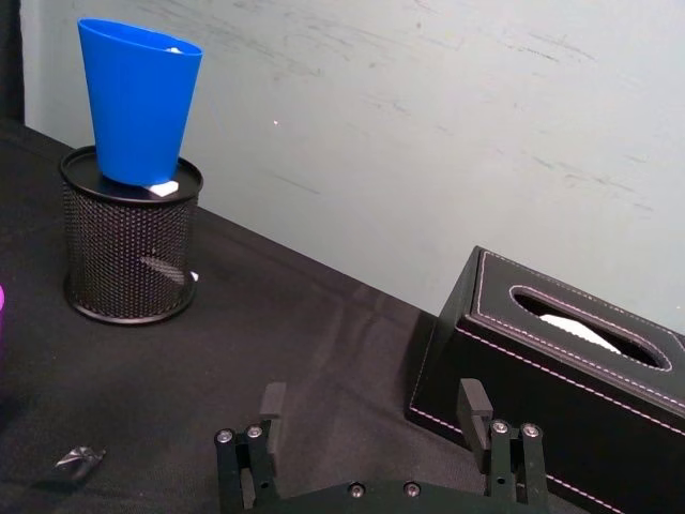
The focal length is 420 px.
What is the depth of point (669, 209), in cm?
58.9
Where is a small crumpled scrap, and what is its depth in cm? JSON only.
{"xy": [80, 459], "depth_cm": 20.5}
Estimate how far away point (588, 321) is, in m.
0.308
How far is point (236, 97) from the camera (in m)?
0.724
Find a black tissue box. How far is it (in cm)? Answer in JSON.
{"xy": [557, 375], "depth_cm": 24.4}
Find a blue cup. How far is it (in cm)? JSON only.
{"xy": [140, 102], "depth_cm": 22.3}
